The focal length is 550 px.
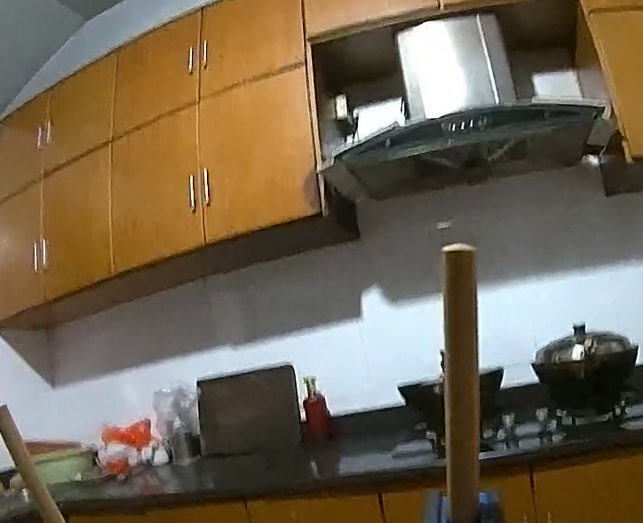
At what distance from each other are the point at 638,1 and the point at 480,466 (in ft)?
5.036

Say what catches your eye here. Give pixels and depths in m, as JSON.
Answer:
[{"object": "wooden chopstick", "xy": [459, 400], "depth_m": 0.091}]

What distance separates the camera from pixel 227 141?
1.791 metres

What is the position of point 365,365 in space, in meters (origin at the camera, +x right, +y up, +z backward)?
(0.153, -0.363, -1.891)

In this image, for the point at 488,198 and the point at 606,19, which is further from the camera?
the point at 488,198

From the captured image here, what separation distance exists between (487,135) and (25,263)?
1845 mm

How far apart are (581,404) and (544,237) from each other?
0.633m

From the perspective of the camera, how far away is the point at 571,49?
180.0 centimetres

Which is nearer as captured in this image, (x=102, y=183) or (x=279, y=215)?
(x=279, y=215)

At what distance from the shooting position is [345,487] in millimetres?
1279

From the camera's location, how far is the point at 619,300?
1.635 m

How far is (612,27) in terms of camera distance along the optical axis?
1.449 meters

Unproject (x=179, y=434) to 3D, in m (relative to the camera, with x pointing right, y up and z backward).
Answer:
(-0.570, -0.631, -1.993)

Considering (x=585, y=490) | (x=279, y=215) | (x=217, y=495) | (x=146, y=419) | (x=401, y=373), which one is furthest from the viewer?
(x=146, y=419)

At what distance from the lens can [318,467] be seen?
143.7cm

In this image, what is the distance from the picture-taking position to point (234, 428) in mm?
1952

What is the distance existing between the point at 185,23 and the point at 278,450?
164.4cm

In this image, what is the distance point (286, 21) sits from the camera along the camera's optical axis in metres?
1.808
